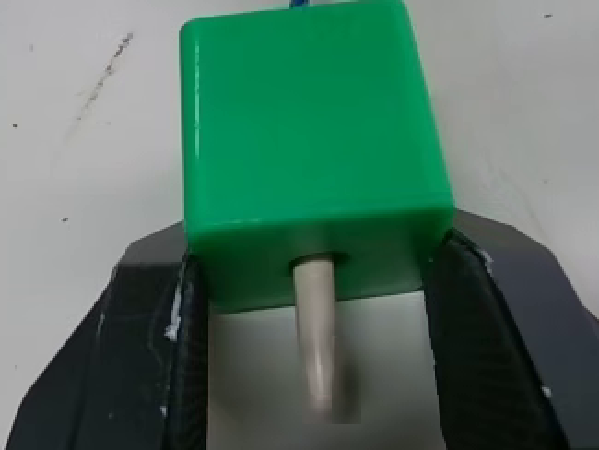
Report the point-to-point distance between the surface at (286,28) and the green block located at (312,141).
The actual distance between the surface at (286,28) and the green block located at (312,141) is close to 1.6 cm.
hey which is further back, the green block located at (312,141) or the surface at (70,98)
Out of the green block located at (312,141) and the surface at (70,98), the one further from the camera is the surface at (70,98).
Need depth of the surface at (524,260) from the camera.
Looking through the camera, the surface at (524,260) is about 8.0 cm away.
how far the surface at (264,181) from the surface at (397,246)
The actual distance between the surface at (264,181) and the surface at (397,246) is close to 1.8 cm.
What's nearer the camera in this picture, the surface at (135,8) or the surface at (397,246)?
Comparing the surface at (135,8) and the surface at (397,246), the smaller distance from the camera belongs to the surface at (397,246).
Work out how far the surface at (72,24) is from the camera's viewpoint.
In this image, the depth of the surface at (72,24) is roughly 12.4 cm.
